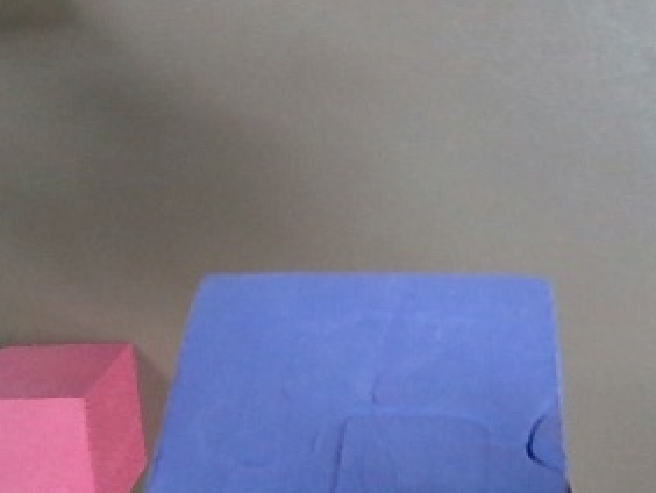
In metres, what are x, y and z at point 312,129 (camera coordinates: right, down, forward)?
(-0.006, -0.050, 0.386)

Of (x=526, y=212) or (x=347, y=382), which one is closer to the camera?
(x=347, y=382)

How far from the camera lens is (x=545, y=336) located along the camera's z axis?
5.62 inches

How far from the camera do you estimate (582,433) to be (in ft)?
1.337

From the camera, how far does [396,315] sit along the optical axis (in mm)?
149

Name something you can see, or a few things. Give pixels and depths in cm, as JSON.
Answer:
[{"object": "purple matte foam cube", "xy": [347, 487], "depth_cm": 12.4}]

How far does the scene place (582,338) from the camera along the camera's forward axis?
1.301 ft

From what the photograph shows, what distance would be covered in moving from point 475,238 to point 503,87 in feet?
0.220

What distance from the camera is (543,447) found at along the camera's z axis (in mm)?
127

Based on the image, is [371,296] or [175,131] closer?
[371,296]

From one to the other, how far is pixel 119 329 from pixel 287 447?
0.990ft

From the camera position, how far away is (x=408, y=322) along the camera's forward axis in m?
0.147

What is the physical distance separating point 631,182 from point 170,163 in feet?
0.653

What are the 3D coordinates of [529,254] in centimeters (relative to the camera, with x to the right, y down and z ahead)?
(8.8, 0.4, 39.0)

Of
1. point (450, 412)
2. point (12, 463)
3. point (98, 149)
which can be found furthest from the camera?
point (98, 149)

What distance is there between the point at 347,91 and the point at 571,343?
149 mm

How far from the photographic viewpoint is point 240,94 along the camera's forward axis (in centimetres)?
38.6

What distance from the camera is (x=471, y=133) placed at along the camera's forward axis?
1.244 ft
